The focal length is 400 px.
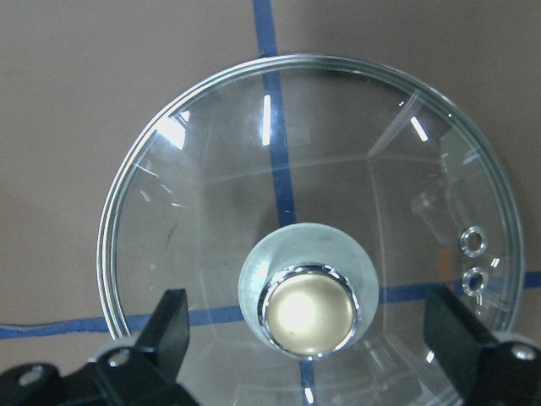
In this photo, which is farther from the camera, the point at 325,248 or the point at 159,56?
the point at 159,56

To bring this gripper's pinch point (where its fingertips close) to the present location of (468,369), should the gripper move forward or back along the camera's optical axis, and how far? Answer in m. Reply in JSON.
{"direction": "back", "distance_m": 0.049}

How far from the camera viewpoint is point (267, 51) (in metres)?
0.218

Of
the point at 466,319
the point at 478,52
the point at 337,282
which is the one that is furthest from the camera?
the point at 478,52

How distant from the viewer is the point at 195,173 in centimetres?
23.0

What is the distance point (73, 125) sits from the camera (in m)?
0.229

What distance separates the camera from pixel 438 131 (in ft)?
0.724

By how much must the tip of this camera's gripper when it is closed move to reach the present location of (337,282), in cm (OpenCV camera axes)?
(1.3, -0.5, 0.3)

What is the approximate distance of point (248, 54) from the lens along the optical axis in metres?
0.219

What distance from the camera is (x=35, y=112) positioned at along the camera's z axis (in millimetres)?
229

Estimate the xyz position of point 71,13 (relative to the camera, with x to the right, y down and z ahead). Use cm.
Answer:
(-11.5, -10.5, 21.9)

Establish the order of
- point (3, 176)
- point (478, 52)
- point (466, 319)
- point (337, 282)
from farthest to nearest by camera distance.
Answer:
point (3, 176) > point (478, 52) > point (337, 282) > point (466, 319)

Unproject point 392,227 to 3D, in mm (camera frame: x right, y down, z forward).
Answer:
(67, 15, 230)

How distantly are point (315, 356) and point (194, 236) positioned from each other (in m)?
0.106

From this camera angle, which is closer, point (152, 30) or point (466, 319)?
point (466, 319)

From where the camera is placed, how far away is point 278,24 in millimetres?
216

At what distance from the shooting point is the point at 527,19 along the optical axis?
0.210m

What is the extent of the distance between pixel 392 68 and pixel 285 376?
195 millimetres

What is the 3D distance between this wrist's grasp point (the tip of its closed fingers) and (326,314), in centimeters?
1.2

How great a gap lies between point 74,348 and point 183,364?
0.070m

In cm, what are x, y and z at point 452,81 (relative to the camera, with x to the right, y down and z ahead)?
(9.6, -6.6, 21.6)

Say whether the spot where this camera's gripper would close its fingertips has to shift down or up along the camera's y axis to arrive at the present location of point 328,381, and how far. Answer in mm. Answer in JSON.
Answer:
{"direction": "down", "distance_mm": 74}

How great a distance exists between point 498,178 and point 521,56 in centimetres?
6.7

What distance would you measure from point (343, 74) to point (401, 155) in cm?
5.6

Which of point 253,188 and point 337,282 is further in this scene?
point 253,188

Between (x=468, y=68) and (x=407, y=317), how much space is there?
0.147 meters

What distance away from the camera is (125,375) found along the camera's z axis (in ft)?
0.303
